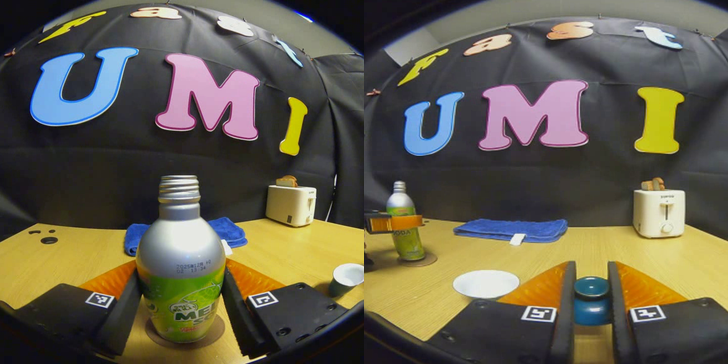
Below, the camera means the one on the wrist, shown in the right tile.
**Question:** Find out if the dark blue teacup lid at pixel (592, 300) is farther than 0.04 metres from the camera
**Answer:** Yes.

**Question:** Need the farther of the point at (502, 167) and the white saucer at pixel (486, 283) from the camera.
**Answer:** The point at (502, 167).

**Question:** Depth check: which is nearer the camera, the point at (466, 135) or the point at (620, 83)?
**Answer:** The point at (620, 83).

